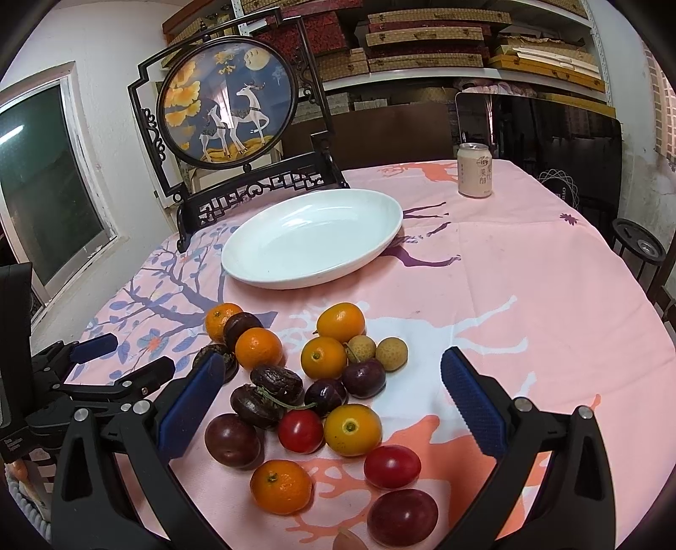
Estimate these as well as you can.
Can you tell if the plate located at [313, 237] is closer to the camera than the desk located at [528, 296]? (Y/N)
N
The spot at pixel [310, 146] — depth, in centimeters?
115.9 cm
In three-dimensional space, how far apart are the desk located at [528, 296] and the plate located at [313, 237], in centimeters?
29.3 cm
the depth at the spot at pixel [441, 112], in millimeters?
909 mm
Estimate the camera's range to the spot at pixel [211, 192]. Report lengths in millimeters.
513 mm
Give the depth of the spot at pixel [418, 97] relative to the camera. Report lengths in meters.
0.963 m
